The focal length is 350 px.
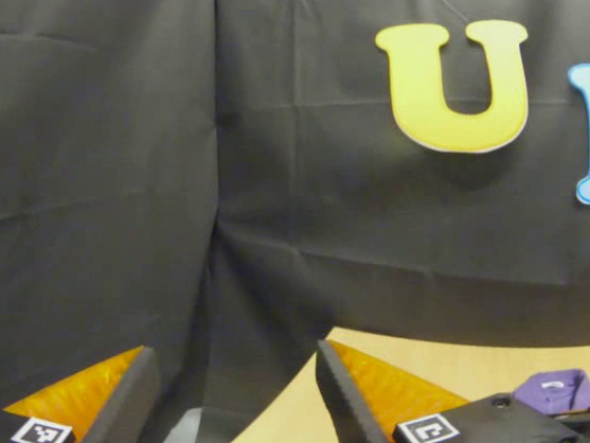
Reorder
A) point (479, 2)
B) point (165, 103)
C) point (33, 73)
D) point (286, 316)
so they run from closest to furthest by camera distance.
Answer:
1. point (33, 73)
2. point (479, 2)
3. point (165, 103)
4. point (286, 316)

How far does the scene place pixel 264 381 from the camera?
1100 mm

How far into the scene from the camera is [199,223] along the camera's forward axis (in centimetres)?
103.1

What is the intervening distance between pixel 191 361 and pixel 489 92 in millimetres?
1249

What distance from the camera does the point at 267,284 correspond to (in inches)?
40.05

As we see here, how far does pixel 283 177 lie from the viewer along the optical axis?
95.2 centimetres

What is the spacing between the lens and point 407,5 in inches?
27.08

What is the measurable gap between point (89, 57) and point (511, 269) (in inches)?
44.38

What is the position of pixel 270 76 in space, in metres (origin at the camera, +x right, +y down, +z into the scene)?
(-0.060, -0.488, 0.925)

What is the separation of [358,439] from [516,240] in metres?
0.717

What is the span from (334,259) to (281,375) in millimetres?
539

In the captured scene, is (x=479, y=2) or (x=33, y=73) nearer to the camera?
(x=33, y=73)

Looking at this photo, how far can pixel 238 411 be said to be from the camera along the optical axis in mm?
1182

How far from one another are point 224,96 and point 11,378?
1.087 m

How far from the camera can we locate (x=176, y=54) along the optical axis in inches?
34.05

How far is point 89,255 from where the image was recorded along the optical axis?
0.671 metres

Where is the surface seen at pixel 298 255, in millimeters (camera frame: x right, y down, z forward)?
(10, 109, 939)

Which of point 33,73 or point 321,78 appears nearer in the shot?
point 33,73

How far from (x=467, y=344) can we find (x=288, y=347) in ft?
1.804

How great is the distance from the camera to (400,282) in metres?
0.797

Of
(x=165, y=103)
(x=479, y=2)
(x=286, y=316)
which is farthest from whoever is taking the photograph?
(x=286, y=316)

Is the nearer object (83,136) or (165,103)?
(83,136)

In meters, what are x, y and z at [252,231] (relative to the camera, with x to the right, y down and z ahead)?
(-0.129, 0.036, 1.031)
